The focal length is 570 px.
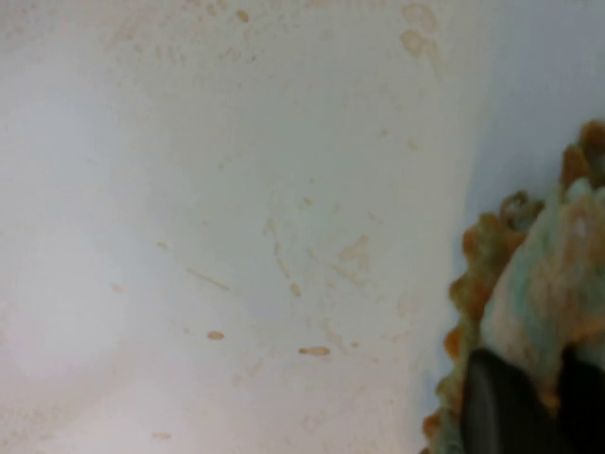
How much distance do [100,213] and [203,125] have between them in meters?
0.031

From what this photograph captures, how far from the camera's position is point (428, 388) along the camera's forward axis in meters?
0.120

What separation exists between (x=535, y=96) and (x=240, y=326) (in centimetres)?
7.5

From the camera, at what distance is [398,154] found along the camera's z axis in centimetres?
11.3

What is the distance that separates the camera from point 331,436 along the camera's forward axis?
0.126 m

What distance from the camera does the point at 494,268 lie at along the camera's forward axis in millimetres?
111

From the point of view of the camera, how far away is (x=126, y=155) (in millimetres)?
123

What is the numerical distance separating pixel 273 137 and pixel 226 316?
4.0 centimetres

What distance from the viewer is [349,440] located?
125 mm

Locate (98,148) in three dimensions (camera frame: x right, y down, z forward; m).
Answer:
(-0.042, -0.018, 0.124)

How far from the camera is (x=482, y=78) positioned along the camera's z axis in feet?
0.354

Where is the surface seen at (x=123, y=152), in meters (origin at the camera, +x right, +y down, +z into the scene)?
(-0.037, -0.017, 0.123)

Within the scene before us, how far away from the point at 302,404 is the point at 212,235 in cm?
4.2

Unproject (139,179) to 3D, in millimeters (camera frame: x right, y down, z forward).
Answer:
(-33, -12, 123)

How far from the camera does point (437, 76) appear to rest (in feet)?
0.359

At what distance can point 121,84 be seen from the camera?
0.121m

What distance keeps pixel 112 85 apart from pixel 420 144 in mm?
65

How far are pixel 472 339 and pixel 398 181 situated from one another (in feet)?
0.111
